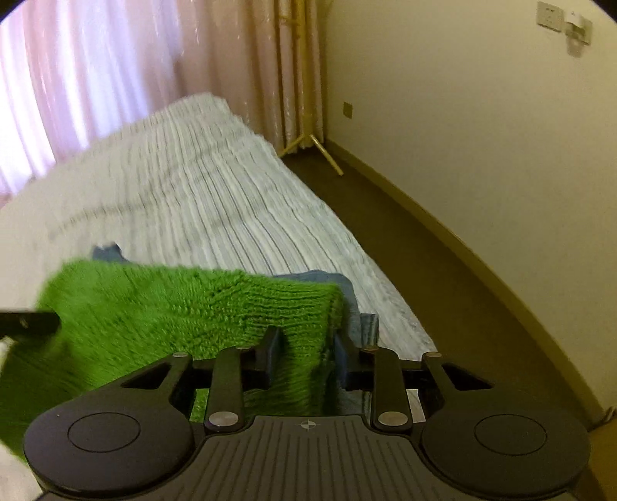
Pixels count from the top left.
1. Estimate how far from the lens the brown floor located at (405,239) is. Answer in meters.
1.246
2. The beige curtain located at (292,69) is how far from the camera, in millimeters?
1250
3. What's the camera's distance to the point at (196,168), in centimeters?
44.7
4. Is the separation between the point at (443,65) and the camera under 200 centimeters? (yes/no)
yes
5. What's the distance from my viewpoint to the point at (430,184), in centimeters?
113.6
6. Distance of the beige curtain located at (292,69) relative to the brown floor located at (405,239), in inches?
41.4
